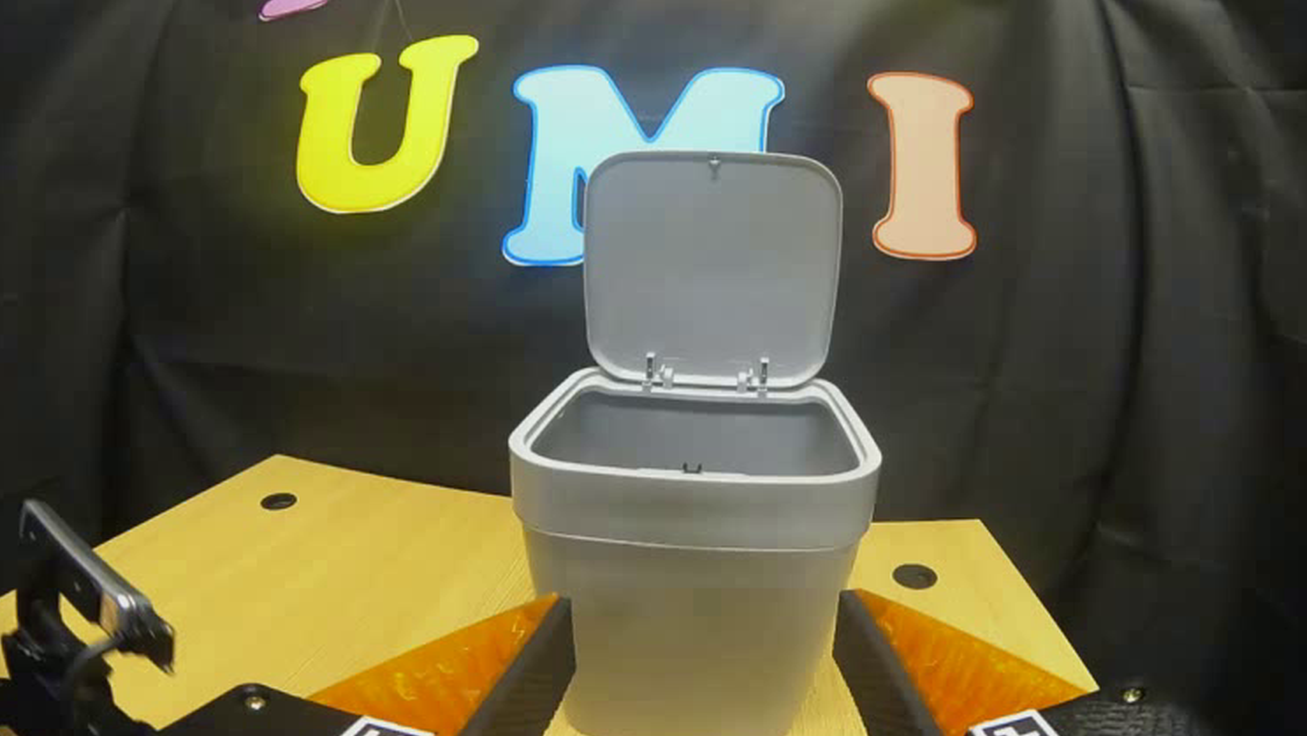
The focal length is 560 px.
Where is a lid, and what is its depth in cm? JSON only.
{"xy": [709, 222], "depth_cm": 39.4}
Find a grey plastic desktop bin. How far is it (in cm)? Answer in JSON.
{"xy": [693, 456], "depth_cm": 45.6}
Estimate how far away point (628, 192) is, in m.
0.385
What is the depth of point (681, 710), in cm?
31.3
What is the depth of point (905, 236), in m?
0.705
